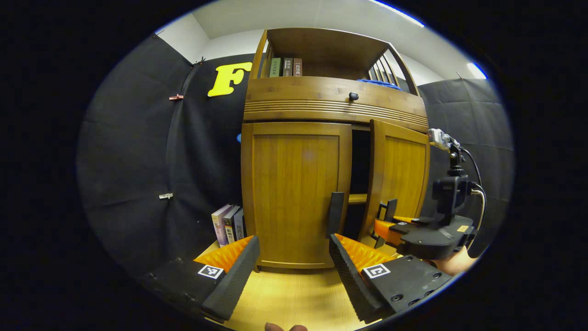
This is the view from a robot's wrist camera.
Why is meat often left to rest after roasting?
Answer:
Resting helps the meat keep more of its juices when it is sliced.
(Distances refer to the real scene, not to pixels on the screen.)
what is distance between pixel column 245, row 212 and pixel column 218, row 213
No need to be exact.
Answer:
250 mm
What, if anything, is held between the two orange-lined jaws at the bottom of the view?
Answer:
Nothing is held between them; the jaws are open and empty.
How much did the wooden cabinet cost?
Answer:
The photo can't tell us what the cabinet cost.
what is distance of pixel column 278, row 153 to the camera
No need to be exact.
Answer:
335 mm
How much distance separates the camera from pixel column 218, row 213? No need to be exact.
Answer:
510 mm
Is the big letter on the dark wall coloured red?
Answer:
No, it's yellow.
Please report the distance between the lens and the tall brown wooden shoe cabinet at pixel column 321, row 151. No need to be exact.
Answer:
331 mm
